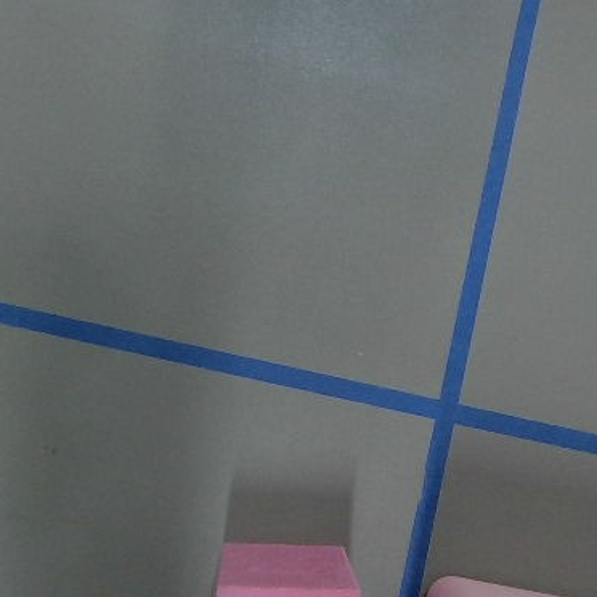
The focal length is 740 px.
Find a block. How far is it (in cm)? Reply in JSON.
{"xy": [272, 583], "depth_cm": 31.2}
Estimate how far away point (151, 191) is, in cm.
37.8
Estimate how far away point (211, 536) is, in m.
0.36
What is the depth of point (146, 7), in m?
0.39
